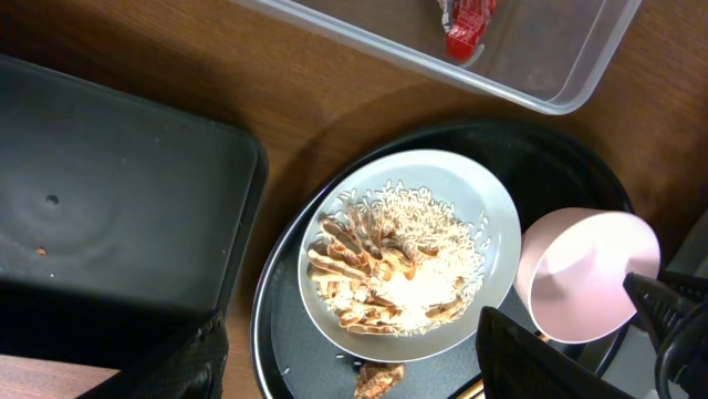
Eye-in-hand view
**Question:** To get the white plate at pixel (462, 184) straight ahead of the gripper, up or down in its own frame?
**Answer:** Down

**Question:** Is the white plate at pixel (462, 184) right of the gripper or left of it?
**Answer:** Right

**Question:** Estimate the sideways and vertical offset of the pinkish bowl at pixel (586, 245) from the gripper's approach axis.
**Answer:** 21.8 cm right / 11.3 cm down

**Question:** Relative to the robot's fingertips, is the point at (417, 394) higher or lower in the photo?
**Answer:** Lower

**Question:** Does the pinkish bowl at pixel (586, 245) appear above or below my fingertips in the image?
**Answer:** Above

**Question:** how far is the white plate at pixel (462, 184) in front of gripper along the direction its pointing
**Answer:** 19.7 cm

